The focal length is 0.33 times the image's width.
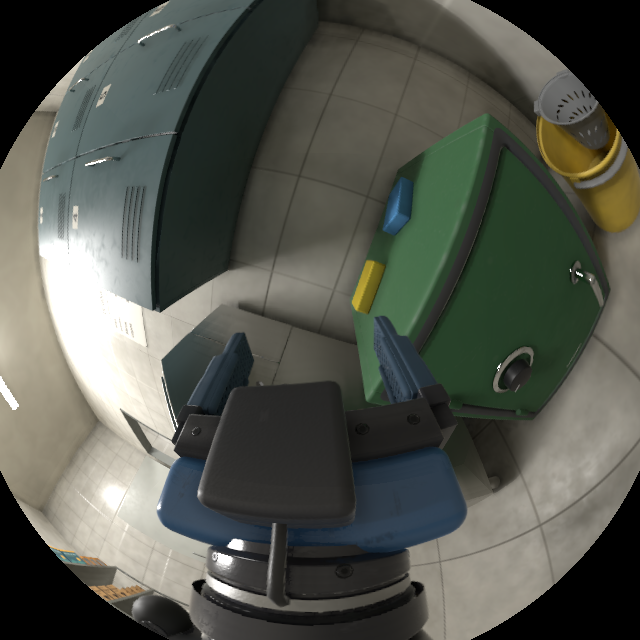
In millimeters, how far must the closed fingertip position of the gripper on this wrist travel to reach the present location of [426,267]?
165

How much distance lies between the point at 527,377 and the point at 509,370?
46mm

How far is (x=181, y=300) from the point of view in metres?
0.698

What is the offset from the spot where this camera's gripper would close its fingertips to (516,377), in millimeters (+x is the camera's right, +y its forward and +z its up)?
(315, 67, -75)

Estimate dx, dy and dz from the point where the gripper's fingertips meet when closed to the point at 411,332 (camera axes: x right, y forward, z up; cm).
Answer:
(11.2, 7.1, 0.1)

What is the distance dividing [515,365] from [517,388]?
0.046 m

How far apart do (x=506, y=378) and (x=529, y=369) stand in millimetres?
45

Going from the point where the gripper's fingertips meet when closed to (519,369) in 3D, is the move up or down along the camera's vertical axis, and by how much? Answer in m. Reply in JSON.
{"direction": "down", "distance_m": 0.062}

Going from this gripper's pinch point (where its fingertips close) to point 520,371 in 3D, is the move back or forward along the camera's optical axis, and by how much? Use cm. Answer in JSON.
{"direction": "forward", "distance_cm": 6.2}

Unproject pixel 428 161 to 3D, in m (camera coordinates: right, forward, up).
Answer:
(0.186, 0.260, 0.271)

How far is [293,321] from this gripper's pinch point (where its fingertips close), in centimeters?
55.6

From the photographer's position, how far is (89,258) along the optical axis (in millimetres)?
278

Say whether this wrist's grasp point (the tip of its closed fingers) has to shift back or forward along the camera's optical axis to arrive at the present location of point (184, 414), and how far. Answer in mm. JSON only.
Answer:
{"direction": "back", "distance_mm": 77}

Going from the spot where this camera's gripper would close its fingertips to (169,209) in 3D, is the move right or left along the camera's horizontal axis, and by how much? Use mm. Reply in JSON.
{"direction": "left", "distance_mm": 253}

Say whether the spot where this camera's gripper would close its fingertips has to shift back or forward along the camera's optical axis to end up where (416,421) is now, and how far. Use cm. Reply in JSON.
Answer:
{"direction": "back", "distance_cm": 9.8}

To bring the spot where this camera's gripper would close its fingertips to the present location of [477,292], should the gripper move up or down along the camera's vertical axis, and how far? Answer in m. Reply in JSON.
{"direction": "up", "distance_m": 0.048}

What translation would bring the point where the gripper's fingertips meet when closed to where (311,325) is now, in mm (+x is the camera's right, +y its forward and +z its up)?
(-21, 552, -3)

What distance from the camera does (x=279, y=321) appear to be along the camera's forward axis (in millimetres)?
711

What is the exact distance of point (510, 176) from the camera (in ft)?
0.437

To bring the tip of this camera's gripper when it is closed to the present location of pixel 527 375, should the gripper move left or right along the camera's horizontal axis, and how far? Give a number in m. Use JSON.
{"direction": "right", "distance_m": 0.348}
